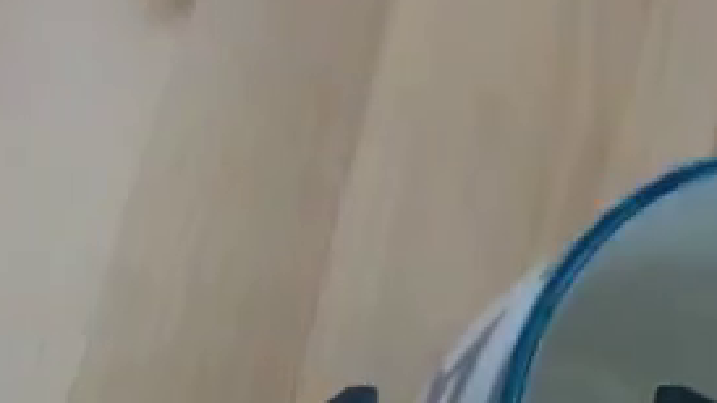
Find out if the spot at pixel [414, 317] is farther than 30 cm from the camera no
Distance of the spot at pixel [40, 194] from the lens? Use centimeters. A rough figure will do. 19 cm
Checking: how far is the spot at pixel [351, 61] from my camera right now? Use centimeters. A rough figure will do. 21 cm
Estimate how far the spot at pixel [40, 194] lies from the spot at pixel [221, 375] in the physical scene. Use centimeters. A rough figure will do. 6 cm
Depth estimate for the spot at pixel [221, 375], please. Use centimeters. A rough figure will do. 19 cm
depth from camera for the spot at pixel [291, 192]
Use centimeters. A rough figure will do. 20 cm
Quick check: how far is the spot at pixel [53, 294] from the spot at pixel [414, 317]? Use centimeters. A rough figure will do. 8 cm
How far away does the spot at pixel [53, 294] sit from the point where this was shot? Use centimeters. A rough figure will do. 19 cm
